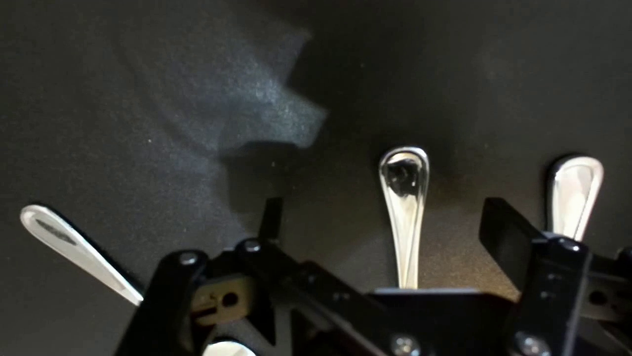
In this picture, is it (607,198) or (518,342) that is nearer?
(518,342)

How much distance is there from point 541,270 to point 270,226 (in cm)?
8.3

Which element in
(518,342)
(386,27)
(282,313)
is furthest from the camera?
(386,27)

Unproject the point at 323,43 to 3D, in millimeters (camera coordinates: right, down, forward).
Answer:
(2, -57, 153)

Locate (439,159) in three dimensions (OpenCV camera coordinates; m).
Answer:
(0.056, -0.009, 0.169)

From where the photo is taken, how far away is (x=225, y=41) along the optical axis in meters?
0.152

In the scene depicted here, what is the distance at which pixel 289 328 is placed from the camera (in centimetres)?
10.0

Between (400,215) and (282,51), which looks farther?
(400,215)

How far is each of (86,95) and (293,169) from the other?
0.316 ft

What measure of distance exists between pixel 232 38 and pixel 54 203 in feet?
0.389

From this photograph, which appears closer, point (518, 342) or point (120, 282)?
point (518, 342)

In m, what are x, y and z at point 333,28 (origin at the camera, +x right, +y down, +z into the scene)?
(0.006, -0.063, 0.151)

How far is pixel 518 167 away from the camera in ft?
0.561

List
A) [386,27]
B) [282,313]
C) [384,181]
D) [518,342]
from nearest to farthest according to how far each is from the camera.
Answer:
[518,342] → [282,313] → [386,27] → [384,181]

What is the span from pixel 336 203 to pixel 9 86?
0.154 metres

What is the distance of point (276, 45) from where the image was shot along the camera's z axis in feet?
0.501

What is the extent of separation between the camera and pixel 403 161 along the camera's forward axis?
0.170 m

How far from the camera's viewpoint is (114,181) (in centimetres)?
17.2

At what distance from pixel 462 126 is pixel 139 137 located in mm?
147

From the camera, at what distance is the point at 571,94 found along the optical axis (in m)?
0.160

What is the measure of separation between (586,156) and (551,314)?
12.2 cm

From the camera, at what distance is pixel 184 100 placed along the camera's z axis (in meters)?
0.160

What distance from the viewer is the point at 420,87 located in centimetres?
15.9
